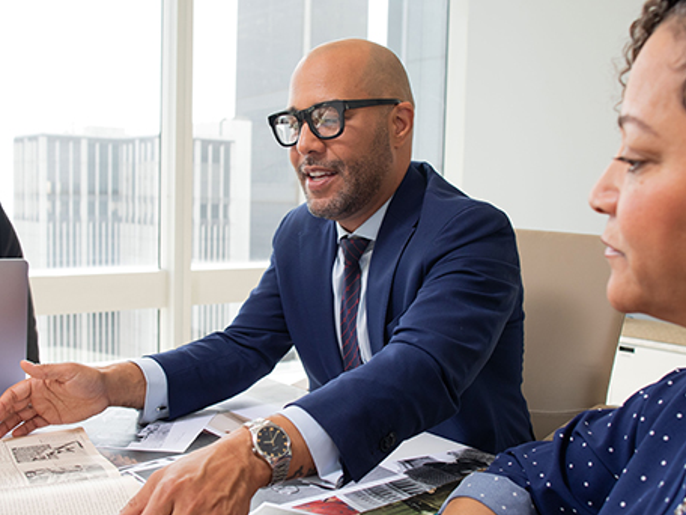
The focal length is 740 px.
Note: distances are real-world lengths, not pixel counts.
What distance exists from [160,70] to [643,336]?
8.68 ft

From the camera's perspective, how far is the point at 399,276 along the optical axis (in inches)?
64.0

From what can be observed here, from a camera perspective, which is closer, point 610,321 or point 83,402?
point 83,402

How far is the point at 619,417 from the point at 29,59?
300 centimetres

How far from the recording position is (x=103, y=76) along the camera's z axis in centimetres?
341

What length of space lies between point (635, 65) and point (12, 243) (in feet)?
6.35

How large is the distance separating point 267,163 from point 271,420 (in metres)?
3.00

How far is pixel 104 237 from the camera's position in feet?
11.4

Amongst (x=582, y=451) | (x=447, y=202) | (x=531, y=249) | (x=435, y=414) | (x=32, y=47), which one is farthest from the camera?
(x=32, y=47)

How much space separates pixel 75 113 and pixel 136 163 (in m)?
0.36

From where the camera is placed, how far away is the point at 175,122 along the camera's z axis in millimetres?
3551

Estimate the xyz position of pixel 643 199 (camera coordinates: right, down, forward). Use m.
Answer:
(0.26, -0.05, 0.66)

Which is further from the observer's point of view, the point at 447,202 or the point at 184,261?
the point at 184,261

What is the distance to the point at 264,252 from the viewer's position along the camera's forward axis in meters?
3.98

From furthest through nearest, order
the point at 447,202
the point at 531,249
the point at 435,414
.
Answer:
the point at 531,249
the point at 447,202
the point at 435,414

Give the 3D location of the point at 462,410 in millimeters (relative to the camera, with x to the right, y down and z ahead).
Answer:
(256, 327, 1582)

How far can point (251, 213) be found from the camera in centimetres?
392

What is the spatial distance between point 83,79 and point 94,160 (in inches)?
14.3

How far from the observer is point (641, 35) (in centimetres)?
75

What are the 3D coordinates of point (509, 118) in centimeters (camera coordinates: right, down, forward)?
(98, -82, 443)

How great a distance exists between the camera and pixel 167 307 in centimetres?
364

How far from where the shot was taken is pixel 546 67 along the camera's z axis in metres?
4.23

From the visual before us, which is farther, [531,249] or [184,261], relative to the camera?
[184,261]
